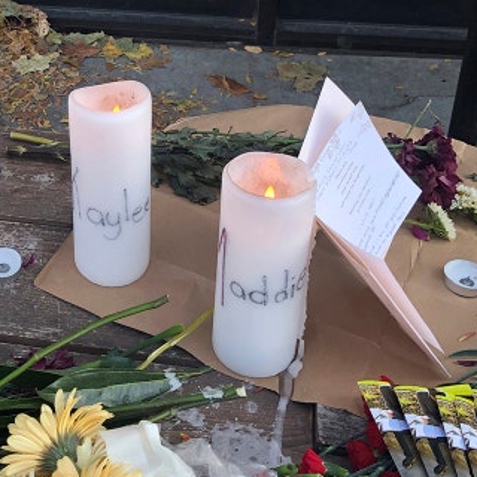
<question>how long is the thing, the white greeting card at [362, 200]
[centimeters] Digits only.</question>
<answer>23.3</answer>
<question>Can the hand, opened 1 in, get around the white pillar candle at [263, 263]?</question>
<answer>no</answer>
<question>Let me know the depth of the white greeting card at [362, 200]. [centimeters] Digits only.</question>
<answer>105.6</answer>
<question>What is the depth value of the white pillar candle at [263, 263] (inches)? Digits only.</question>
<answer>38.2</answer>
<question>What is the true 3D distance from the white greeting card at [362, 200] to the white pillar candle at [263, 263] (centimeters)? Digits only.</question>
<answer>12.9</answer>
